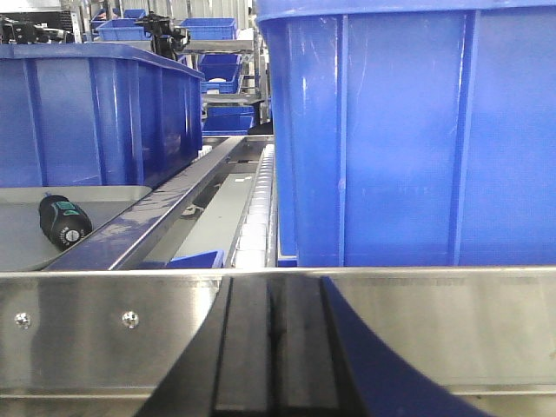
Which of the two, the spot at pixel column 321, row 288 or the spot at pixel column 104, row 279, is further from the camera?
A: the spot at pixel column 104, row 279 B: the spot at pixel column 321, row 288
A: the spot at pixel column 104, row 279

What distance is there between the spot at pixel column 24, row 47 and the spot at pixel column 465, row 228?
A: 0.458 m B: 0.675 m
A: 0.458 m

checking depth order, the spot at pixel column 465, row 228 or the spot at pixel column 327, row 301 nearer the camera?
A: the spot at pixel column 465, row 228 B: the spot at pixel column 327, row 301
B: the spot at pixel column 327, row 301

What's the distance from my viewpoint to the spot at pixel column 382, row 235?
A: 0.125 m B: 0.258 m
B: 0.258 m

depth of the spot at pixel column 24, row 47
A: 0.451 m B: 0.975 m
A: 0.451 m

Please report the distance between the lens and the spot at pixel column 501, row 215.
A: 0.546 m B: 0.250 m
B: 0.250 m

